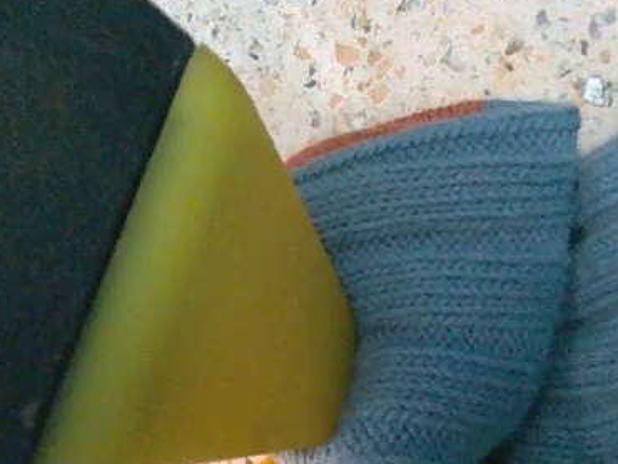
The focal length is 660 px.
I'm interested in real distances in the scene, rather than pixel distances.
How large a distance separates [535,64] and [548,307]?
0.04m

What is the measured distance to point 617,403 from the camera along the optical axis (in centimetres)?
8.0

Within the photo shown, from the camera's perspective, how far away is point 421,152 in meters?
0.08

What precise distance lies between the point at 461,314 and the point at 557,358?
0.061ft

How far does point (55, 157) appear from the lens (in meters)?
0.05

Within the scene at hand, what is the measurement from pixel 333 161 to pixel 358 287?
1.8 centimetres

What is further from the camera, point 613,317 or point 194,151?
point 613,317

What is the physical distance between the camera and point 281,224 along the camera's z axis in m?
0.06

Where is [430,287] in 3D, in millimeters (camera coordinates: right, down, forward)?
(15, 7, 79)

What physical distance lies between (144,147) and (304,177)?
0.04 metres

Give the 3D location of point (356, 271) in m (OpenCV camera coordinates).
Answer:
(0.006, 0.005, 0.084)

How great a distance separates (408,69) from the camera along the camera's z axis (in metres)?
0.11

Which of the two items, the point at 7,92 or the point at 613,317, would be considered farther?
the point at 613,317

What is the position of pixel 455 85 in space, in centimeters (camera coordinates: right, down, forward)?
(2.4, -2.4, 10.7)

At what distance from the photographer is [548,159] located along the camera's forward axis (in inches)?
3.25

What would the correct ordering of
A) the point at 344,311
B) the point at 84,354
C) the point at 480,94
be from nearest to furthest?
1. the point at 84,354
2. the point at 344,311
3. the point at 480,94

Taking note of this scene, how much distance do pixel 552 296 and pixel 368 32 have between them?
0.201 ft

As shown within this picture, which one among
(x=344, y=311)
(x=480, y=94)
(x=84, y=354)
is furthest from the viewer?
(x=480, y=94)

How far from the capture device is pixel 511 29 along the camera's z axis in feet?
0.33

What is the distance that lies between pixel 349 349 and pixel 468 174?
26 millimetres

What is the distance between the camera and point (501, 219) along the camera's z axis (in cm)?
8.0

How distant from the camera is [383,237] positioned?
3.29 inches

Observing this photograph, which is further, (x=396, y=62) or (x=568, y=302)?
(x=396, y=62)
